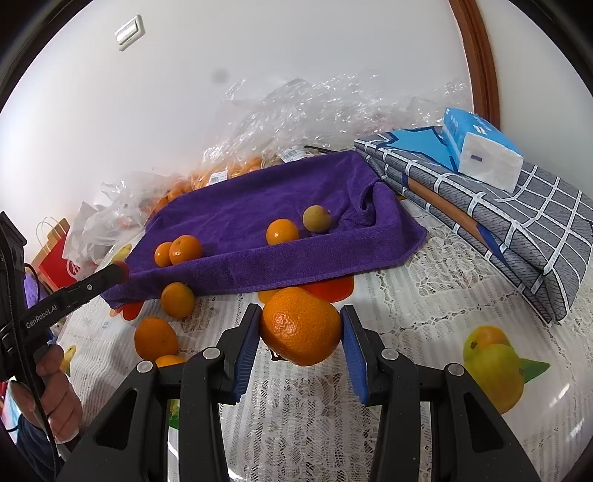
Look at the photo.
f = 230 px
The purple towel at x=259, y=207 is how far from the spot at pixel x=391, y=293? ~0.220 meters
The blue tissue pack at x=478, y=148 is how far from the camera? Depth: 0.180 meters.
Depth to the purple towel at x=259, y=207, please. 0.315 meters from the camera.
